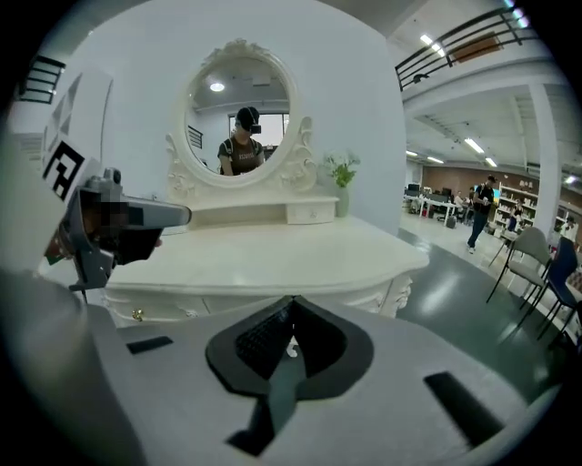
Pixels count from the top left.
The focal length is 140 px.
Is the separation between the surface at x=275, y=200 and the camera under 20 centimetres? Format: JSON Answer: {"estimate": false}
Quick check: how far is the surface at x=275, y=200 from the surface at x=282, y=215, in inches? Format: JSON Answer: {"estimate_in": 4.7}
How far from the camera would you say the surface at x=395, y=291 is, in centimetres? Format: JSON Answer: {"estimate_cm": 27.0}
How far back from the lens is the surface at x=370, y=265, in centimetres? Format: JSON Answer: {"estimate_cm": 23.6}
